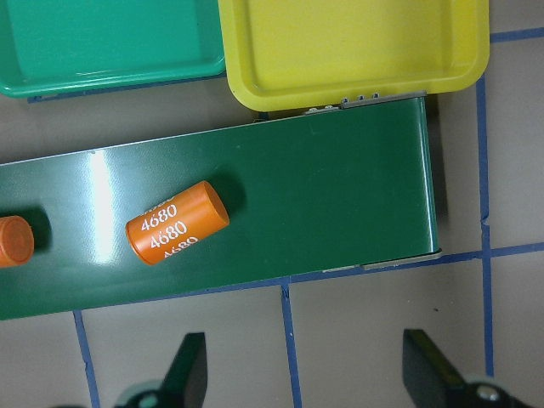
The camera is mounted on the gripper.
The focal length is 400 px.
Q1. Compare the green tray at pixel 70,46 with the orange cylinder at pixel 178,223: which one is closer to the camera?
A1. The orange cylinder.

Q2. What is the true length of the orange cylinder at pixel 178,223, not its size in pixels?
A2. ~89 mm.

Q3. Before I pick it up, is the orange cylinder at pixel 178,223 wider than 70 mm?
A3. No.

